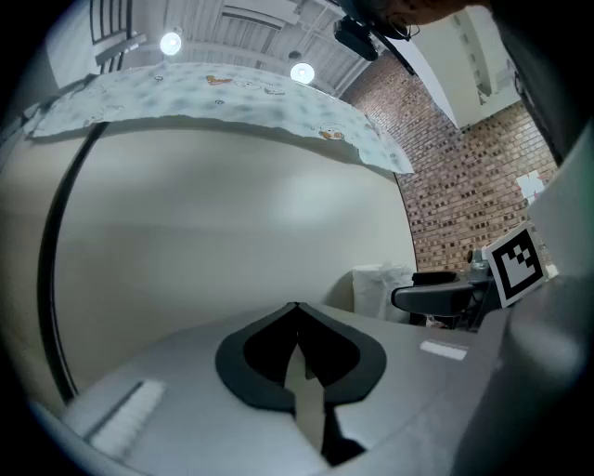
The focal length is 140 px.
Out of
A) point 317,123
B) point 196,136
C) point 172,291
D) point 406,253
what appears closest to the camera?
point 172,291

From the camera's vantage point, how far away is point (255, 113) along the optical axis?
0.638 ft

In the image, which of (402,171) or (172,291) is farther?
(402,171)

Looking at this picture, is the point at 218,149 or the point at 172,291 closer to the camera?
the point at 172,291

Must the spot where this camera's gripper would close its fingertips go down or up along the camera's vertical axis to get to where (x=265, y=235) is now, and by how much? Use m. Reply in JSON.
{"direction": "up", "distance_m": 0.055}

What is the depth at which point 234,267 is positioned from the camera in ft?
0.509

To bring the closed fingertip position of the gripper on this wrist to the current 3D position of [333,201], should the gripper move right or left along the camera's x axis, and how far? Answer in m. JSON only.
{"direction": "right", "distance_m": 0.058}

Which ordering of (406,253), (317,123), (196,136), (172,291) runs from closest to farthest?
(172,291), (196,136), (317,123), (406,253)

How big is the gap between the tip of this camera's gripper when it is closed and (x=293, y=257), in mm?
85

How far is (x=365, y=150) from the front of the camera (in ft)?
1.052

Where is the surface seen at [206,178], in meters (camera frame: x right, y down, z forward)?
(-0.119, -0.076, 0.158)

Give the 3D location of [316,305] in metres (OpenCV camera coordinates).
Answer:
(0.029, 0.098, 0.187)

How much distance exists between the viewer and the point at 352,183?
274 mm

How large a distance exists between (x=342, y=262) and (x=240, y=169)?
212 mm

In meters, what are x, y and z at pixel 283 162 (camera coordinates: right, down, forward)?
(-0.022, -0.122, 0.214)

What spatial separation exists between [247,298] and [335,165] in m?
0.281

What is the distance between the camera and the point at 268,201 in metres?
0.190

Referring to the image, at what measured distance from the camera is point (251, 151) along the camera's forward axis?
19.4 centimetres

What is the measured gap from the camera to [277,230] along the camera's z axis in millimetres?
187

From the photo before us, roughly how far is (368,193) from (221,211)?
0.967 ft

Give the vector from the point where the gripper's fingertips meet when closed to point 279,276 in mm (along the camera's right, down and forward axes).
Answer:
(-30, -1, 67)

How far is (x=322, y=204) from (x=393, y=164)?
1.121ft

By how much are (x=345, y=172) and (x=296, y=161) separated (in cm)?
11.5

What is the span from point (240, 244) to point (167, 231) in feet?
0.292

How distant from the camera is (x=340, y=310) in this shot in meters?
0.194

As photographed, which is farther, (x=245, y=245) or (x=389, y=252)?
(x=389, y=252)

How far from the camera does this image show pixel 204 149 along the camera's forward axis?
0.162m
